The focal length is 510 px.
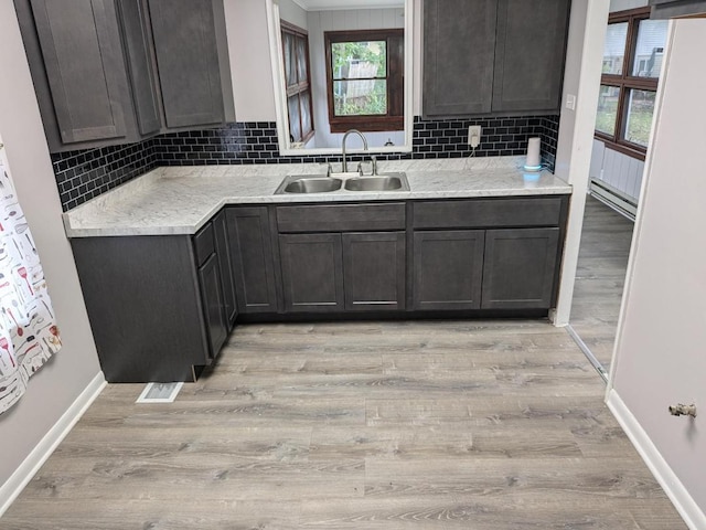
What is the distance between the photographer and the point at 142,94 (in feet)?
7.86

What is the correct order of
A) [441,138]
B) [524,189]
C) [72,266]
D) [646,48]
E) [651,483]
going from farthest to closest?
[646,48] > [441,138] > [524,189] > [72,266] > [651,483]

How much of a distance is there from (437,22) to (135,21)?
154 centimetres

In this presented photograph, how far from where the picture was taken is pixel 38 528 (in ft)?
5.90

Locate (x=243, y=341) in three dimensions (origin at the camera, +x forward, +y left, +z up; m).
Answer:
(3.03, 0.66, -0.46)

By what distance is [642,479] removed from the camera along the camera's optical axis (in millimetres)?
1910

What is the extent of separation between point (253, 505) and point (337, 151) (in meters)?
2.23

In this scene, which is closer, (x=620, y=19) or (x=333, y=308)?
(x=333, y=308)

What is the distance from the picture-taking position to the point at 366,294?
3.08 m

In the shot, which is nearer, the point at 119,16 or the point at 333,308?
the point at 119,16

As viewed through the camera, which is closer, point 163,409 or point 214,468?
point 214,468

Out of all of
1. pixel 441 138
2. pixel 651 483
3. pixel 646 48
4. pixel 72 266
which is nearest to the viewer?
pixel 651 483

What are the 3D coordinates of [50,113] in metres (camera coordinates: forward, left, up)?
(2.06, 1.23, 0.62)

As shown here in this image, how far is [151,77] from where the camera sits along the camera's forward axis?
2.49 metres

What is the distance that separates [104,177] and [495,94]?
7.21 ft

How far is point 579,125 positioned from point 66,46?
2439mm

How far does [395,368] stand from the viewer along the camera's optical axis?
2.70 meters

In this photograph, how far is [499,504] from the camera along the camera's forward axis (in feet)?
6.01

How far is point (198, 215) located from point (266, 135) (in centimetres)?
105

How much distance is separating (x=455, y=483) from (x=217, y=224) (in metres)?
1.75

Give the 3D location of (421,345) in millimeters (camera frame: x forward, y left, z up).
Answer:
(2916, -398, -462)

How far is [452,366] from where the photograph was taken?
2.70 meters

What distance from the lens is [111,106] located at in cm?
221
